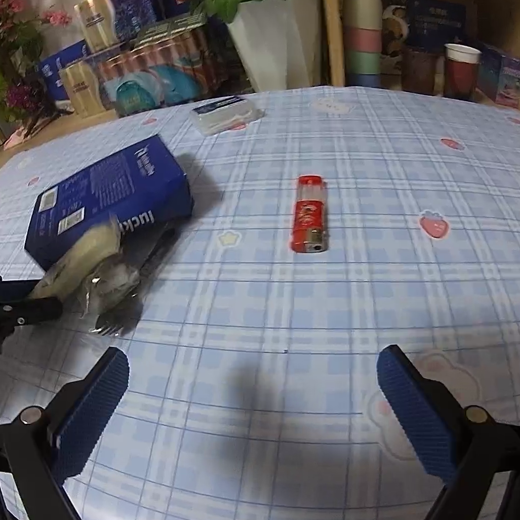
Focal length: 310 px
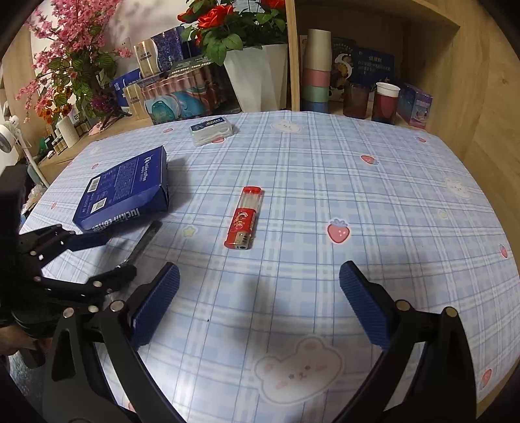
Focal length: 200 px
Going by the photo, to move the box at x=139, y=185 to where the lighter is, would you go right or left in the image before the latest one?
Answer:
right
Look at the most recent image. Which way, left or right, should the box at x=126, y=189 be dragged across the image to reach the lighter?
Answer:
right
